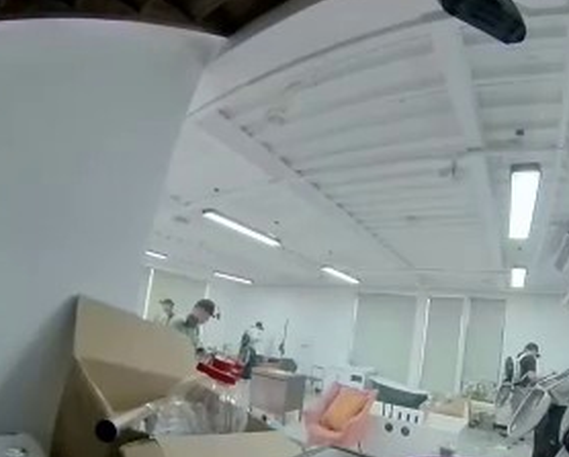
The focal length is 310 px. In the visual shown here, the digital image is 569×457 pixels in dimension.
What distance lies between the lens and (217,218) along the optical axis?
3.629 m

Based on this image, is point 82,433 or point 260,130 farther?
point 260,130

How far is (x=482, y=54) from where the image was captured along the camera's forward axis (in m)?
1.383

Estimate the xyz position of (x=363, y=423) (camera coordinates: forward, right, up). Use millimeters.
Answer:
(2789, 788, -2072)

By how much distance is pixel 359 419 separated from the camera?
2.737 m

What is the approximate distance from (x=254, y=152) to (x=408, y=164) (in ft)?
4.073

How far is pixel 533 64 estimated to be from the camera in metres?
1.293

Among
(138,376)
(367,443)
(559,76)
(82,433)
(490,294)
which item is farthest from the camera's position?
(490,294)

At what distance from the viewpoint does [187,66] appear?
153.4cm

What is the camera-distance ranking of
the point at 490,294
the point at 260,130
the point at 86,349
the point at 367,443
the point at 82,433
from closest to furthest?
the point at 82,433, the point at 86,349, the point at 260,130, the point at 367,443, the point at 490,294

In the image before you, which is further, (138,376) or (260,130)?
(260,130)

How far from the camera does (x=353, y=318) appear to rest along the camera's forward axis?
484.1 centimetres

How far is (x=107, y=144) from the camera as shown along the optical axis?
1.230 meters

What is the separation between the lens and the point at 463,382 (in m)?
3.728

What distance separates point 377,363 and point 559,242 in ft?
10.711

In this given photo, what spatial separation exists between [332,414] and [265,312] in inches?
106.82

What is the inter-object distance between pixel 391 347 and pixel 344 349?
0.786 m

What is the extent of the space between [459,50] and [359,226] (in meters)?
2.695

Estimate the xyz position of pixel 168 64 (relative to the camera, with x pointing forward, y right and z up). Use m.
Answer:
(1.444, -0.544, 0.766)

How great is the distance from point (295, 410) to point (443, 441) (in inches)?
99.51

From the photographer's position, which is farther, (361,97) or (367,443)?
(367,443)

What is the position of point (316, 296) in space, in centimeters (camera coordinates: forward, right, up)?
(528.3, 52.9, -115.8)

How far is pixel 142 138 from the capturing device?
135.7 centimetres
